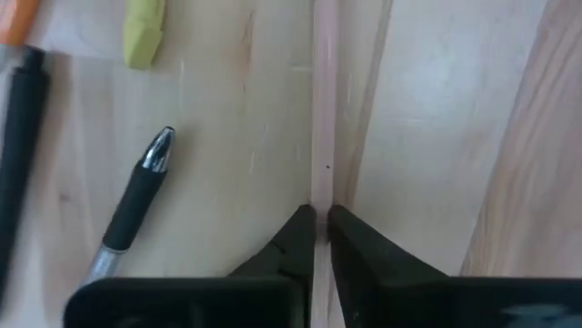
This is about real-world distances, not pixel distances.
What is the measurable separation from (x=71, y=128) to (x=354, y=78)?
0.093 meters

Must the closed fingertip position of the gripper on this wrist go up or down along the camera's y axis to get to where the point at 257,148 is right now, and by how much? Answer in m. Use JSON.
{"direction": "up", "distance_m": 0.024}

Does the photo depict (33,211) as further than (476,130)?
Yes

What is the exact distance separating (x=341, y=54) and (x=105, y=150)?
0.269 feet

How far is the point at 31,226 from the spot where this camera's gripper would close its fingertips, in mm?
108

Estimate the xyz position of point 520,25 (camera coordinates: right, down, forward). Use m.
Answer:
(0.060, -0.036, 0.076)

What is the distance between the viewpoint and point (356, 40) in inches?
3.19

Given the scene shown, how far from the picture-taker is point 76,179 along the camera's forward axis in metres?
0.102

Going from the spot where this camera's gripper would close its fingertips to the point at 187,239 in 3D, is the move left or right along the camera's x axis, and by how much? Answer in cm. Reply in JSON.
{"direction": "left", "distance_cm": 4.7}

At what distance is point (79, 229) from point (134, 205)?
0.100ft

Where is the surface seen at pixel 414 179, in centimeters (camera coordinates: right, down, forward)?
(3.7, 0.4, 8.9)

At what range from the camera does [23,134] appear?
0.097 meters

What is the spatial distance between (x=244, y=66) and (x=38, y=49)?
0.067m

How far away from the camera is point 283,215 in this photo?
9.7 centimetres

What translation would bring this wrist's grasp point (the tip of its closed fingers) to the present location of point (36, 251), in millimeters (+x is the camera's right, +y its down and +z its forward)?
(-108, 14, 3)

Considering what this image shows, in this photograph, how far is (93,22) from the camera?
9.0 centimetres

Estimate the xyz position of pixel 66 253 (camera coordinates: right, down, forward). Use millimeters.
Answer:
(-85, 33, 111)

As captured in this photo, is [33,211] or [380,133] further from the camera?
[33,211]

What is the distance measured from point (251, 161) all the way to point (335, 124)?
2.8 centimetres

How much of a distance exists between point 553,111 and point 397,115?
0.138 feet

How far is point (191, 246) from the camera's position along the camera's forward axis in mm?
104

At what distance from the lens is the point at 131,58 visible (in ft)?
0.282

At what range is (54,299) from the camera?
4.68 inches

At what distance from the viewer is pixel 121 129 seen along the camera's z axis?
9.6cm
